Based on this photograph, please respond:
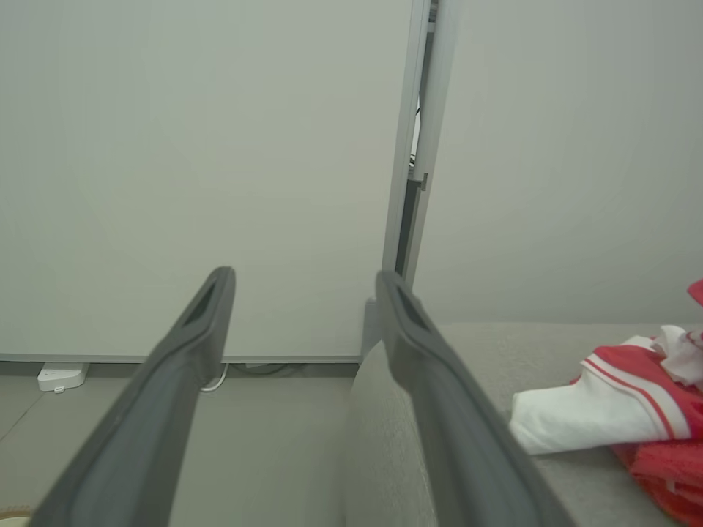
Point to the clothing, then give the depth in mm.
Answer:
(663, 394), 259 mm

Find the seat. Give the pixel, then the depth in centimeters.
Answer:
(486, 351), 42.9 centimeters

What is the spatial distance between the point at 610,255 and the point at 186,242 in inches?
35.02

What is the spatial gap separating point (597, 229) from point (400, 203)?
41.9cm

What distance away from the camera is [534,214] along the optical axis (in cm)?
75.8

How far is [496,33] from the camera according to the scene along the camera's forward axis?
2.018ft

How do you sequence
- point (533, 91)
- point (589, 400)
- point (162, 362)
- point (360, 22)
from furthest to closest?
1. point (533, 91)
2. point (360, 22)
3. point (589, 400)
4. point (162, 362)

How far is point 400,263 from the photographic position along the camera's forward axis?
0.776 m

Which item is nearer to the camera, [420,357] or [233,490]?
[420,357]

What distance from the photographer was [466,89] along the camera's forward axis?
0.645 metres

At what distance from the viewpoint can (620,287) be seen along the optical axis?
0.858 metres

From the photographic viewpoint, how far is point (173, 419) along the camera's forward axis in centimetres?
6.5

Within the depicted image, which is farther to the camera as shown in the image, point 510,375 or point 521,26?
point 521,26

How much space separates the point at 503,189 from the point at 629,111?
259 millimetres

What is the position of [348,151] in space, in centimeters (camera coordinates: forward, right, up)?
(66.0, -0.8, 20.5)

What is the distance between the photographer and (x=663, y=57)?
0.665 metres

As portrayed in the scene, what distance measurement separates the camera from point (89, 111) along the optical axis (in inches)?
22.13

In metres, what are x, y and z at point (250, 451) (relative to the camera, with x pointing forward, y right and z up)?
(0.672, -0.194, -0.364)

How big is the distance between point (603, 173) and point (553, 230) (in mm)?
136
